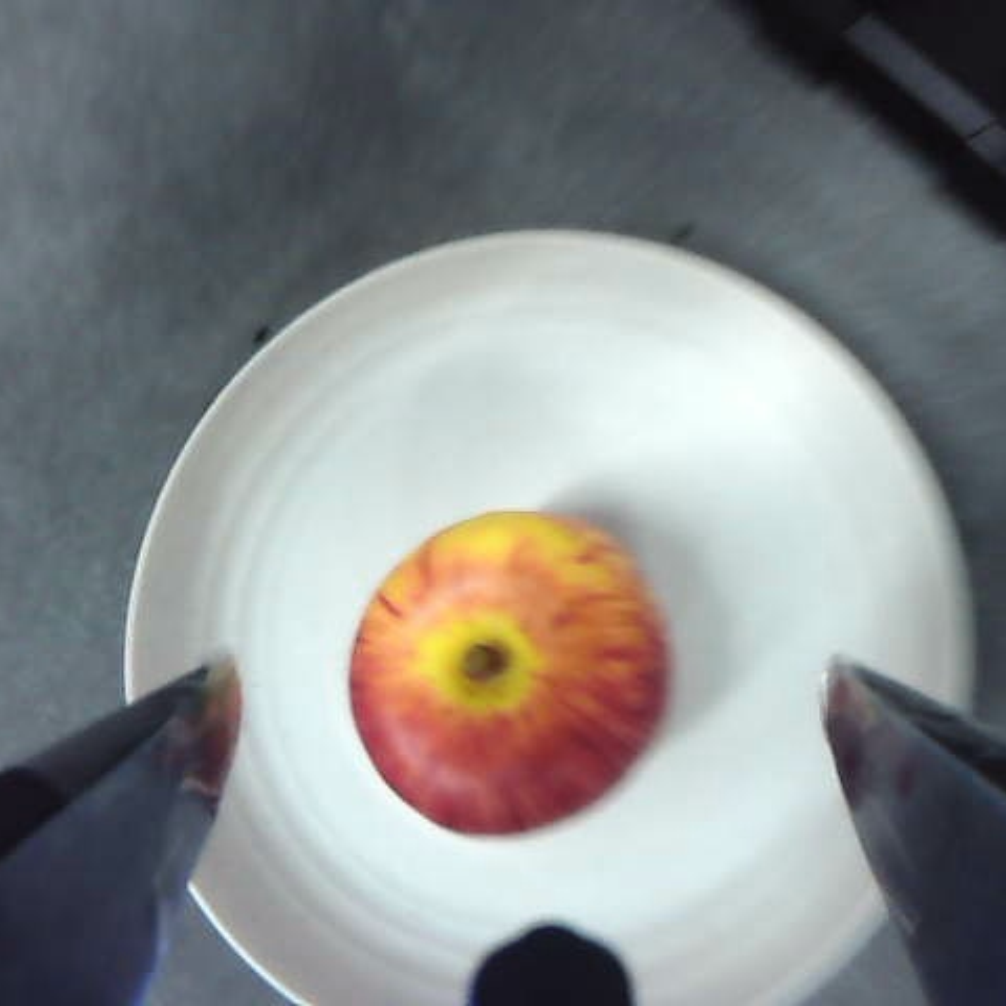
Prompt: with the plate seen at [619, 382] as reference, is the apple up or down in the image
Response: down

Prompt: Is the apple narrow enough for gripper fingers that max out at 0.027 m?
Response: no

